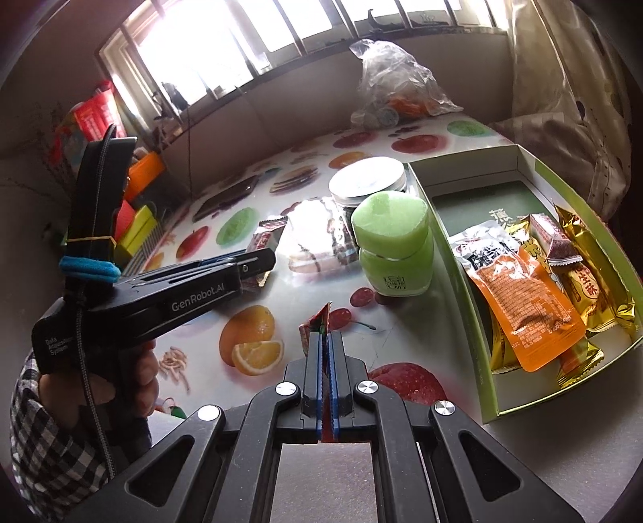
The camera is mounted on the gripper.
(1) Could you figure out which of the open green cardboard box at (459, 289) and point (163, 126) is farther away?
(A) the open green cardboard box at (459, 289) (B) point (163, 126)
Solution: B
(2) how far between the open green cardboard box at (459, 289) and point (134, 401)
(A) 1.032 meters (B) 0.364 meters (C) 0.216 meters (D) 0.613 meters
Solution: C
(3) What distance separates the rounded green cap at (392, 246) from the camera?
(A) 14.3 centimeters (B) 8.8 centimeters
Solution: A
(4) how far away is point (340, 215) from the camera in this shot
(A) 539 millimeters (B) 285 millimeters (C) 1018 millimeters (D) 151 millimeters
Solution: B
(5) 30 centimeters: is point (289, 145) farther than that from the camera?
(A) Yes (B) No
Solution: A
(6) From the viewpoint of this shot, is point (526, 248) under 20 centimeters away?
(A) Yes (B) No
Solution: A
